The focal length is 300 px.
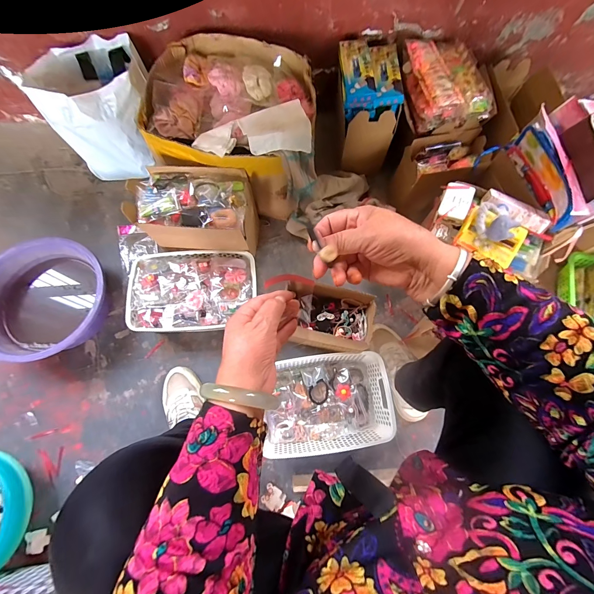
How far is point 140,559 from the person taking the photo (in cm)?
22.1

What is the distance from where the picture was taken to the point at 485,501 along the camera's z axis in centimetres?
23.6

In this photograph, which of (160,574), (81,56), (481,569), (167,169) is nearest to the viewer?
(481,569)

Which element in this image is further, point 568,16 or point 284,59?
point 568,16

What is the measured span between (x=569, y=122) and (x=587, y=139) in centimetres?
8.6

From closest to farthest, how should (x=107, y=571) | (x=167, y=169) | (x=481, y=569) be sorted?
(x=481, y=569) < (x=107, y=571) < (x=167, y=169)

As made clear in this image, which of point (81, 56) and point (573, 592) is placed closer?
point (573, 592)

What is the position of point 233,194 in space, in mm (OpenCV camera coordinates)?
(-141, -230, 667)

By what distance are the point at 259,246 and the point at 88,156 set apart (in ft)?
1.744

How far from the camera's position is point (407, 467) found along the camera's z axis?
1.223 feet

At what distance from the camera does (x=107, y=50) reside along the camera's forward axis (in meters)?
0.752

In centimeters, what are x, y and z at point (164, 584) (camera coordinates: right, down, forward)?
(-9.2, 20.1, 20.8)

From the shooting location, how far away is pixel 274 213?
83.8cm

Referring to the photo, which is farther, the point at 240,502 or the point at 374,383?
the point at 374,383

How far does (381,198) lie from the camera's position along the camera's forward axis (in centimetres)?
93.0

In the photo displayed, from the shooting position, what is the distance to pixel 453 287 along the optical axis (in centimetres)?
26.1

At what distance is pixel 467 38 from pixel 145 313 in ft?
3.715

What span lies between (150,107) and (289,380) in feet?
2.314

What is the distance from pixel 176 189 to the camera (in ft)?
2.150

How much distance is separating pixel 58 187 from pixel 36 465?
2.472ft

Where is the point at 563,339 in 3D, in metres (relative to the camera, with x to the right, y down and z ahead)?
(0.219, 0.035, 0.246)

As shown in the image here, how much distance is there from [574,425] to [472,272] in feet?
0.509

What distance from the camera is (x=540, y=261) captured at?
25.10 inches
